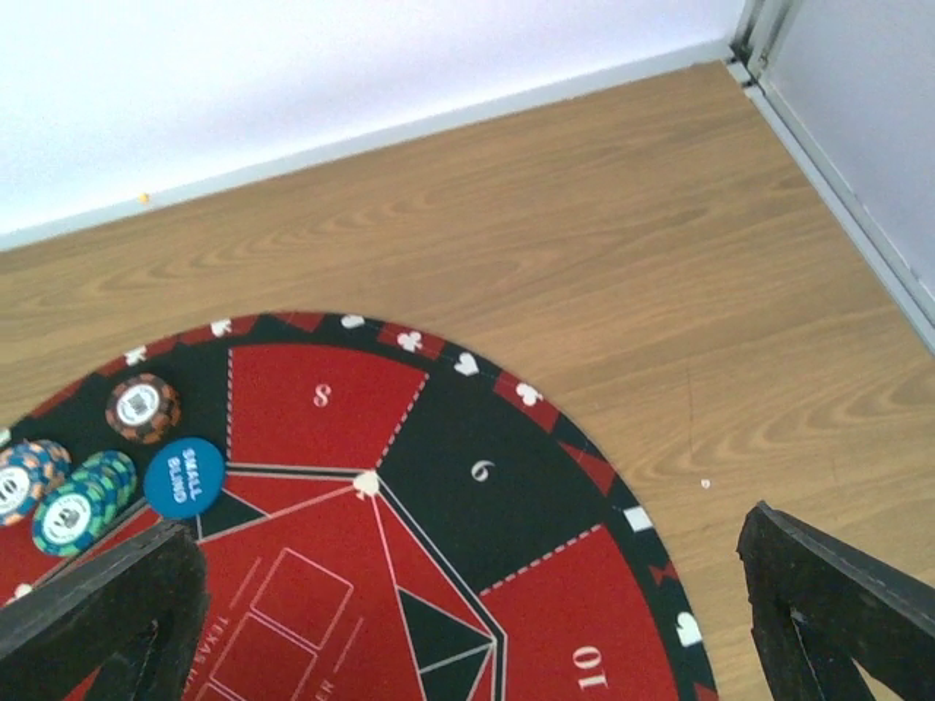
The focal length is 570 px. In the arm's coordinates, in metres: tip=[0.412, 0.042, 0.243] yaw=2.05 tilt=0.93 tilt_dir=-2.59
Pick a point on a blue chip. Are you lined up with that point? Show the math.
Blue chip: at (183, 481)
Where the gripper would land if lowered vertically: (512, 611)
Gap right in the picture ≈ -0.192 m
Gap up in the picture ≈ 0.071 m
Picture right, in the arm's axes = (cos(yaw), sin(yaw)) = (cos(2.05), sin(2.05)) = (-0.461, 0.887)
Picture up, in the arm's axes = (-sin(yaw), cos(yaw)) = (-0.887, -0.461)
Move = gap right × picture right + gap up × picture up = -0.192 × (-0.461, 0.887) + 0.071 × (-0.887, -0.461) = (0.026, -0.203) m
Goal = tip + move = (0.412, 0.042) + (0.026, -0.203) = (0.438, -0.161) m
Length of the move = √(0.026² + (-0.203)²) = 0.205 m
Lined up (within 0.02 m)? 0.205 ≥ 0.02, so no
